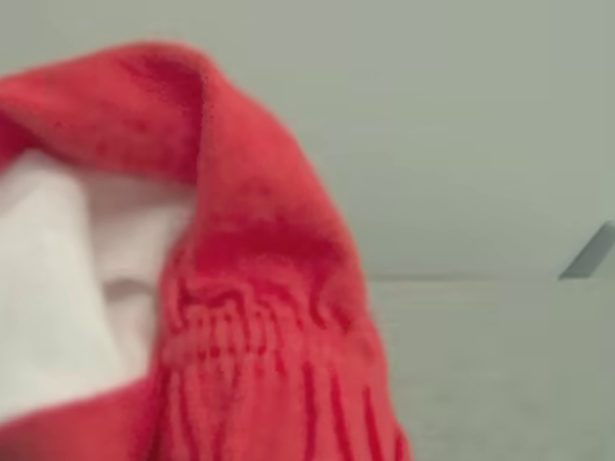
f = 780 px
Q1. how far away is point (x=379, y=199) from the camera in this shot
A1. 86 cm

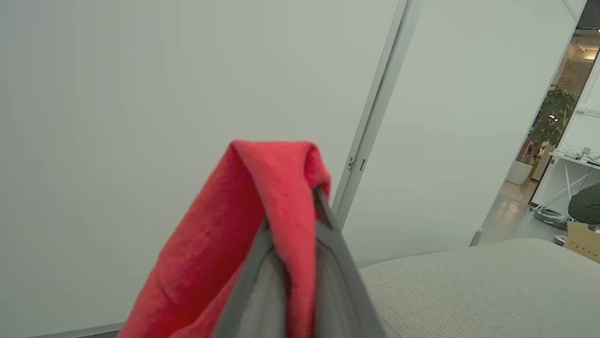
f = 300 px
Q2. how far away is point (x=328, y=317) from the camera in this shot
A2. 6 cm

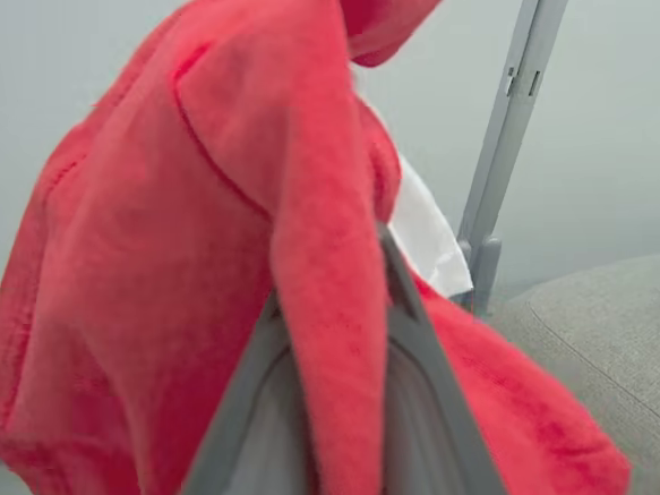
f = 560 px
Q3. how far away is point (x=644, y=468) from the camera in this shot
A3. 41 cm

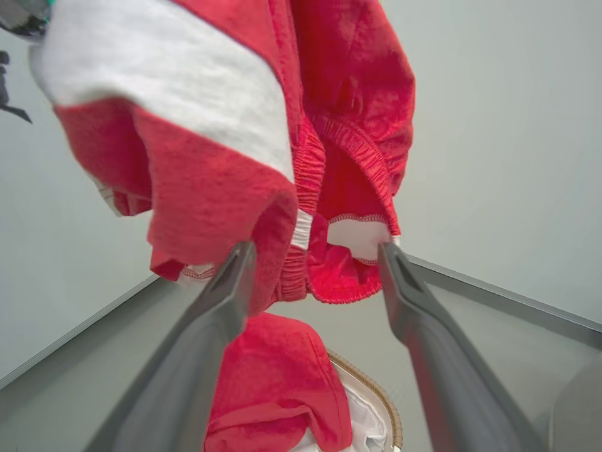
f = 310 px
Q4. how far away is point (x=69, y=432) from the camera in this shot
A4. 48 cm

